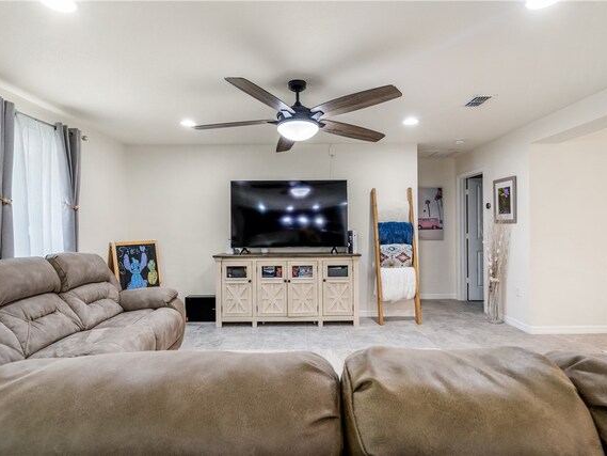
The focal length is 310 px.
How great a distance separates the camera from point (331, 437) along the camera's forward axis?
20.7 inches

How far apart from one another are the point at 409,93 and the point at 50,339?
11.0 feet

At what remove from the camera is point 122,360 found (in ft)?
2.07

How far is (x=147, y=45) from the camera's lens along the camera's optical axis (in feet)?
6.61

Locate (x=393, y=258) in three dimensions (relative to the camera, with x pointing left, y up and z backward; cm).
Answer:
(-125, -43, -436)

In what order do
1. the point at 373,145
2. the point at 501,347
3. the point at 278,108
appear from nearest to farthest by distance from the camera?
the point at 501,347
the point at 278,108
the point at 373,145

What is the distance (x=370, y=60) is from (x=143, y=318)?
2.68 m

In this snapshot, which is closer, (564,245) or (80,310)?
(80,310)

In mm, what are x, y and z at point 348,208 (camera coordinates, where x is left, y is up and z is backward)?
(-647, 277, -4509)

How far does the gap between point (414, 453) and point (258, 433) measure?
9.7 inches

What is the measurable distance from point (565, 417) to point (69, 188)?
4.01m

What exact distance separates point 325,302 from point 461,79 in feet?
9.26

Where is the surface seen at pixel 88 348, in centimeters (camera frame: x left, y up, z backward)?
(136, -76, -196)

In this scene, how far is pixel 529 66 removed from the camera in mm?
2306

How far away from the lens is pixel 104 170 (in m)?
4.00

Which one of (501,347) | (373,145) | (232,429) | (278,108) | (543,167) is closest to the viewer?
(232,429)

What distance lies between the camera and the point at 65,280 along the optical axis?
2.51 m

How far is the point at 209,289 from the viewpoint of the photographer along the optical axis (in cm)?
454

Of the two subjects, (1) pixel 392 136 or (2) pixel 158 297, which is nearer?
(2) pixel 158 297

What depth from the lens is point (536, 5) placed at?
166 centimetres

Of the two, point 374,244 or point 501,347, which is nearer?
point 501,347

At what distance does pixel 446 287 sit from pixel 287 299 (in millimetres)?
3028

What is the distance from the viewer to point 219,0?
161cm
